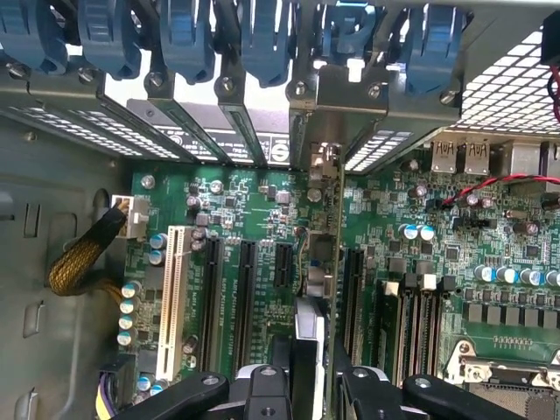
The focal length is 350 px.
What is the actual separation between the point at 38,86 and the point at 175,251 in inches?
4.42

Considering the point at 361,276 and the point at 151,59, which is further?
the point at 361,276

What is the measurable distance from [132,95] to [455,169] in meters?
0.17

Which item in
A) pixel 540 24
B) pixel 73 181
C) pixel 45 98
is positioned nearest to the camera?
pixel 540 24

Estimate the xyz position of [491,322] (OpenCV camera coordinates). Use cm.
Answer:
(12.1, 6.2, 19.4)

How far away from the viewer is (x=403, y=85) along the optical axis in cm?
9.4

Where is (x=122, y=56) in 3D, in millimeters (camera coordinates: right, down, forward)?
(-40, -40, 87)

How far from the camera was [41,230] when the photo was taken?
0.484 ft

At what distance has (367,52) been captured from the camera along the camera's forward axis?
0.09 meters

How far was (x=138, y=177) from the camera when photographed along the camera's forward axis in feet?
0.68

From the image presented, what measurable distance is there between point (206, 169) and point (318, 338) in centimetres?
12.4

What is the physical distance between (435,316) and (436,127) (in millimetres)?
135

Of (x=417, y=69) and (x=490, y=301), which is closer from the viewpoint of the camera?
(x=417, y=69)

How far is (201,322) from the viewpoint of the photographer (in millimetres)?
203

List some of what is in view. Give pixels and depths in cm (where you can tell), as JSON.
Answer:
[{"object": "gpu", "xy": [322, 262]}, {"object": "blue retention clips", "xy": [262, 36], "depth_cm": 8.2}]

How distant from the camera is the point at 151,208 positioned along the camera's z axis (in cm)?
20.8

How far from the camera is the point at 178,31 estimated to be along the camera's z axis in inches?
3.23

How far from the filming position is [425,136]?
0.376 ft
